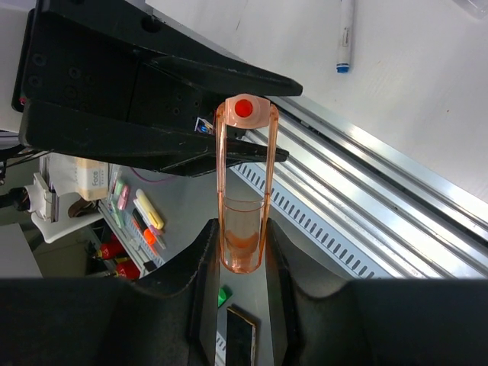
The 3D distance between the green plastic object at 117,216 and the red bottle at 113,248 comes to 58.0 in.
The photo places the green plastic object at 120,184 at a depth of 31.3 in.
